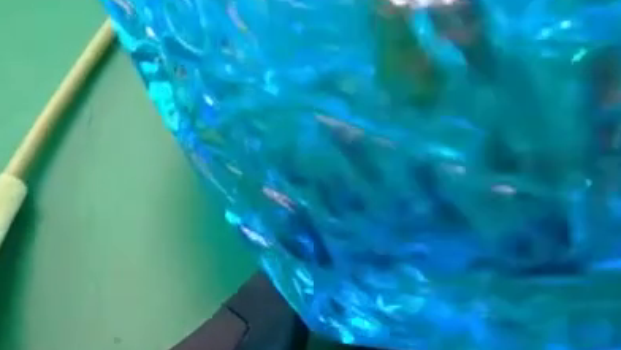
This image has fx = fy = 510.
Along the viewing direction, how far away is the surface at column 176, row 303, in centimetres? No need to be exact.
11 centimetres
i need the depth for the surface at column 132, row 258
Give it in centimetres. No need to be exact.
11 centimetres
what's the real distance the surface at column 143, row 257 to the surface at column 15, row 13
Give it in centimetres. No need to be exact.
8 centimetres
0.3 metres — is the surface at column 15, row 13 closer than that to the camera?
yes
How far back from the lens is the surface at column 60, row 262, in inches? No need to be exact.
4 inches
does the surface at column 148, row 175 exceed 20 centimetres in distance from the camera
no
